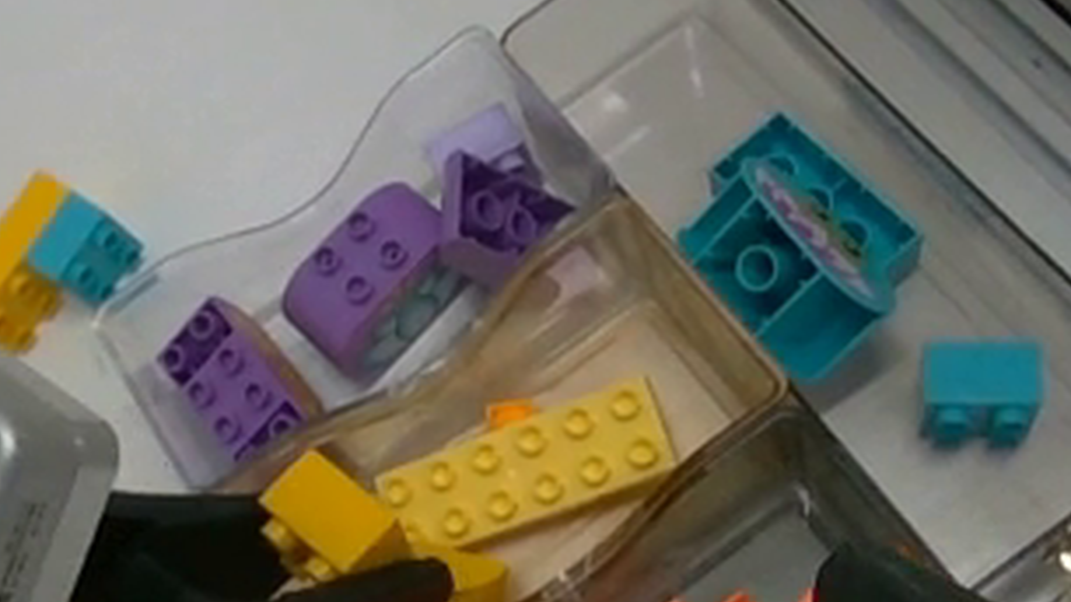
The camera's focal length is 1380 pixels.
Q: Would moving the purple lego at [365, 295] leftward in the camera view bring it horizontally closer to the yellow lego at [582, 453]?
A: no
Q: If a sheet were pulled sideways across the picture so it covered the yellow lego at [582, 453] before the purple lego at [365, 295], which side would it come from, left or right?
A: right
